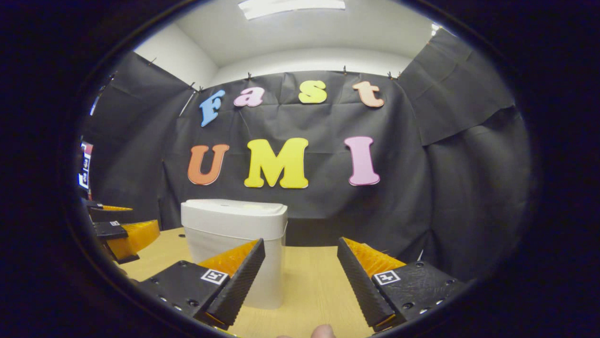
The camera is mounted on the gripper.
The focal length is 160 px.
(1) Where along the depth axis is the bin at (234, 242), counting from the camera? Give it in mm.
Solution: Roughly 200 mm from the viewpoint.
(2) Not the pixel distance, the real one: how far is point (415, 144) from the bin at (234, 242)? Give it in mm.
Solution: Around 989 mm, point to point.
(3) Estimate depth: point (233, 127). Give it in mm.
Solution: That's 896 mm.
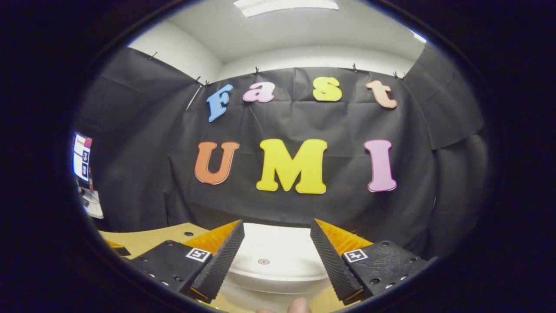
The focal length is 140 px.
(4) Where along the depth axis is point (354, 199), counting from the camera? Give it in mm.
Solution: Roughly 557 mm from the viewpoint.
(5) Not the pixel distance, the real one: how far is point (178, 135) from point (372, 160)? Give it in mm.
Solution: Around 1331 mm, point to point.
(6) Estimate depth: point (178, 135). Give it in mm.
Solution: That's 885 mm.
